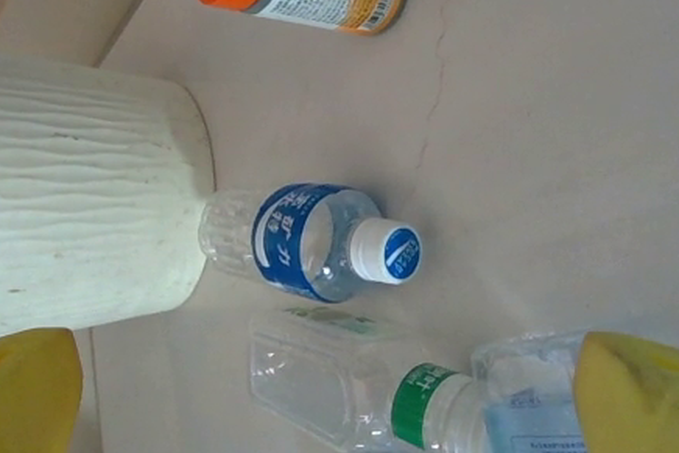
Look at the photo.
Compute the lateral displacement of the blue-labelled bottle @ (315,240) from the center of the fingertips.
left: 0.5 cm
I want to know how far the blue-labelled bottle @ (315,240) is from the camera.
approximately 31.4 cm
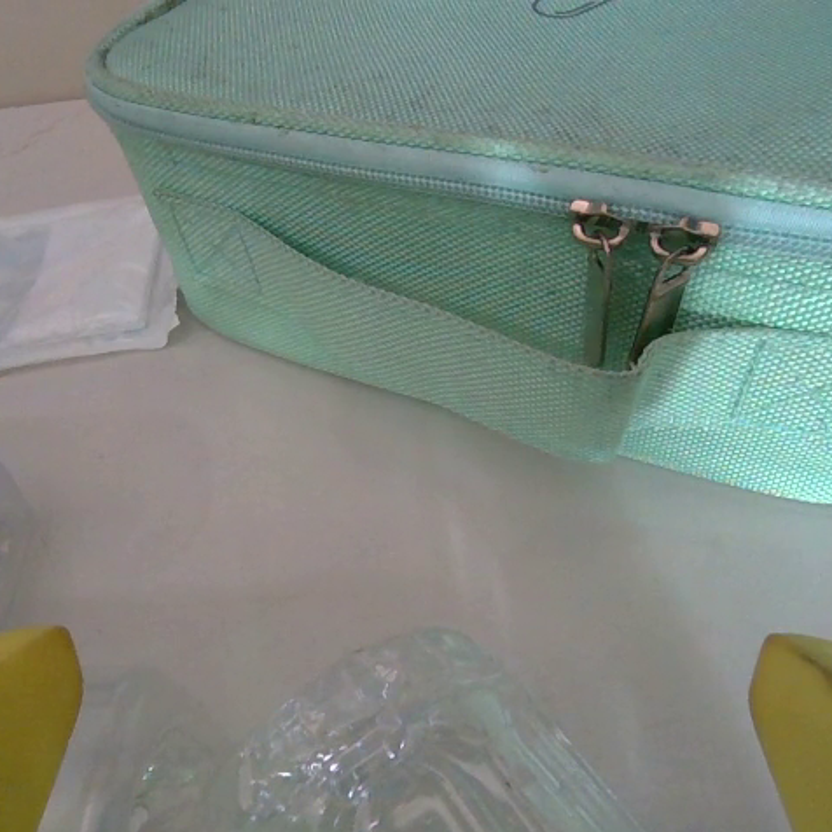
Compute the lateral displacement of the mint green zipped case @ (586,210) from the center of the fingertips.
right: 3.2 cm
I want to know how far the white packet @ (35,306) is from the camera.
approximately 25.9 cm
